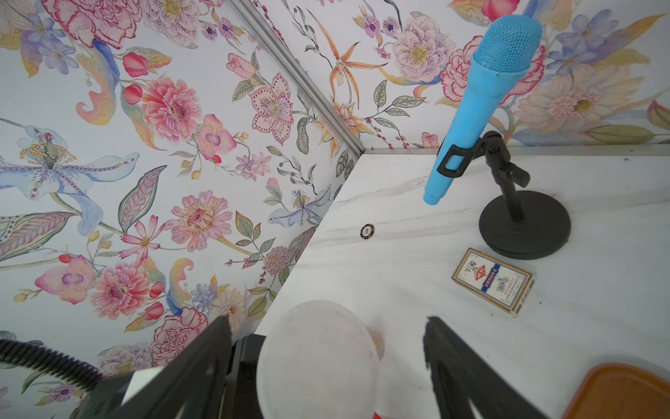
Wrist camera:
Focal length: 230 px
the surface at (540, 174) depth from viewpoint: 0.404 metres
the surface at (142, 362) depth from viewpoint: 0.593 metres
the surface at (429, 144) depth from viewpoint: 0.630 metres
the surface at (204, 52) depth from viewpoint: 0.572 metres
